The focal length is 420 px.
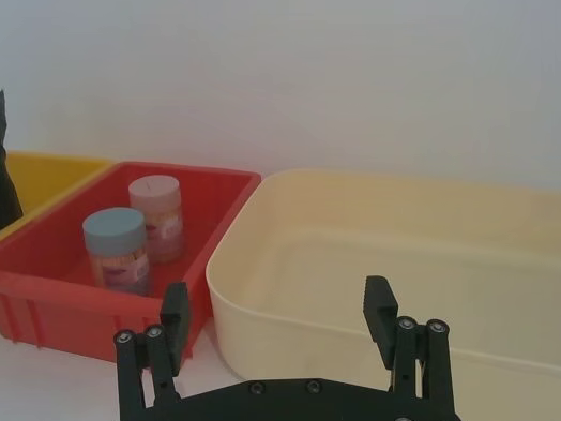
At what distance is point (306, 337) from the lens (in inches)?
10.05

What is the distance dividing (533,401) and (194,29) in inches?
18.80

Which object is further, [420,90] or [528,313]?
[420,90]

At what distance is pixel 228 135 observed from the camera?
1.800ft

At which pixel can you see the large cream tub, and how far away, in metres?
(418, 262), 0.450 metres

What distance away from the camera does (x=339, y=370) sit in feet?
0.856

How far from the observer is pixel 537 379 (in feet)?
0.765

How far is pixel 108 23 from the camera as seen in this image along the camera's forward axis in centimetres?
50.8

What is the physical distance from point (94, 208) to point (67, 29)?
10.02 inches

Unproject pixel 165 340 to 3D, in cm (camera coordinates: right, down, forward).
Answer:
(-3.9, 4.4, 14.2)

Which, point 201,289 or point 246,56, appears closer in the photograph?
point 201,289

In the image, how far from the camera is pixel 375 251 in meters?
0.469

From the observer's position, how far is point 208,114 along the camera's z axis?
54.0cm

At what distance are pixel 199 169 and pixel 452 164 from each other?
0.991 ft

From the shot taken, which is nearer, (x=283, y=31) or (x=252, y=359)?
(x=252, y=359)

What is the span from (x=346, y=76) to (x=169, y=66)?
0.724ft

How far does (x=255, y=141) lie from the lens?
21.50 inches

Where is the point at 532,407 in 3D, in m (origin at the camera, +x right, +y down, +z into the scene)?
(0.142, 0.111, 0.246)
